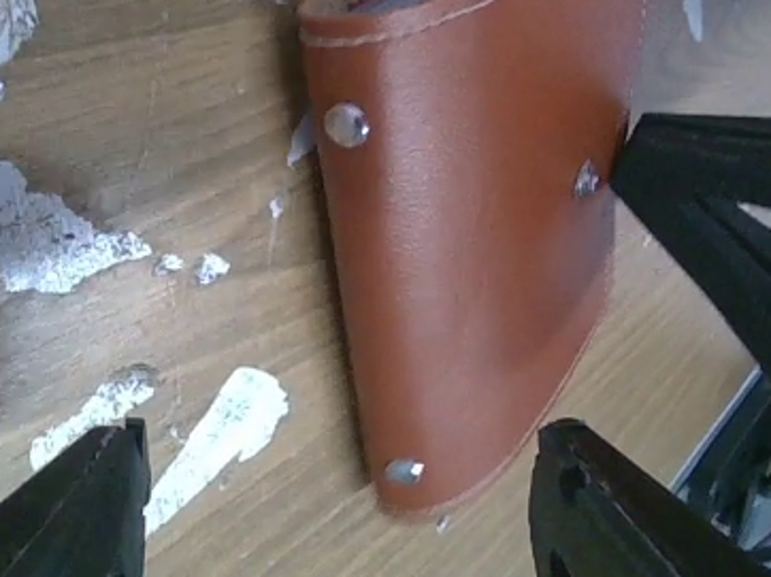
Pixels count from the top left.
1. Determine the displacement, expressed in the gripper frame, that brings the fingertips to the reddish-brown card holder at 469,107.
Seen from the gripper's frame, the fingertips reach the reddish-brown card holder at 469,107 by moving 2.0 centimetres right, 2.7 centimetres up and 4.7 centimetres forward.
